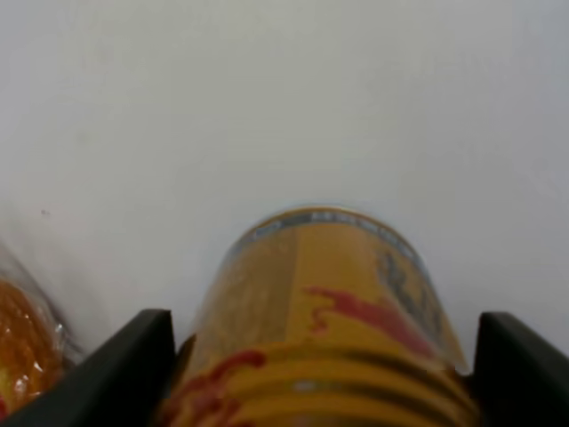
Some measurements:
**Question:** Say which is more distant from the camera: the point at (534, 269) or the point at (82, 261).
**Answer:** point at (82, 261)

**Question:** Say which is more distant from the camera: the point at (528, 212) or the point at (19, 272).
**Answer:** point at (19, 272)

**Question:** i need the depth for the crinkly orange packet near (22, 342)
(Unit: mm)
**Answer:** 139

